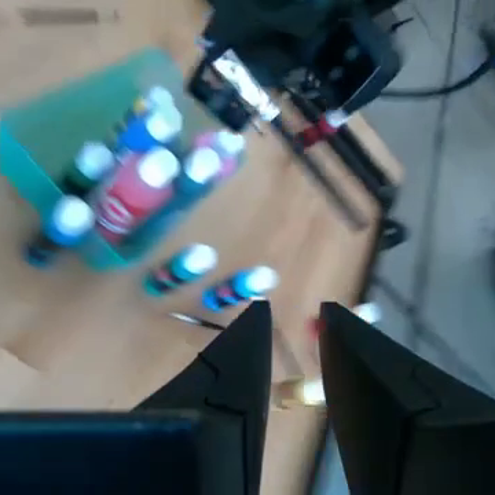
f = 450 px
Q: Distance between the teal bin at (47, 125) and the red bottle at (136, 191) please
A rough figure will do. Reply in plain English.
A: The vector from the teal bin at (47, 125) to the red bottle at (136, 191) has a length of 17 centimetres.
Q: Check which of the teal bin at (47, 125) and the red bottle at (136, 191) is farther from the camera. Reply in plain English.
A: Of the teal bin at (47, 125) and the red bottle at (136, 191), the more remote from the camera is the teal bin.
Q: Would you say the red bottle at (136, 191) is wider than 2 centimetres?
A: yes
